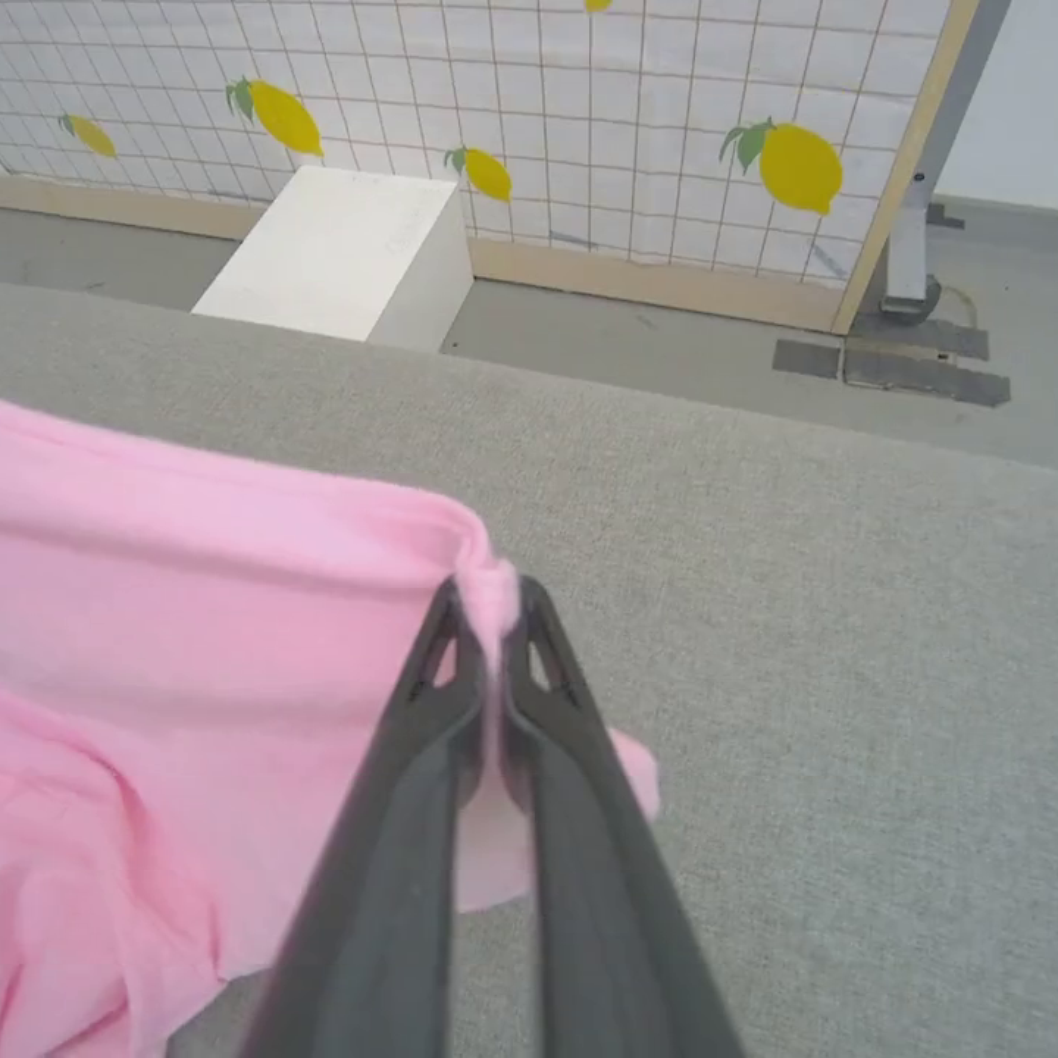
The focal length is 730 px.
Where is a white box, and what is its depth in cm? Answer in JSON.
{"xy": [343, 249], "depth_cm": 82.5}
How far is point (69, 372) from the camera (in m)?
0.448
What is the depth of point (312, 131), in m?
0.869
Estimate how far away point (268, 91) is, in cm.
84.5
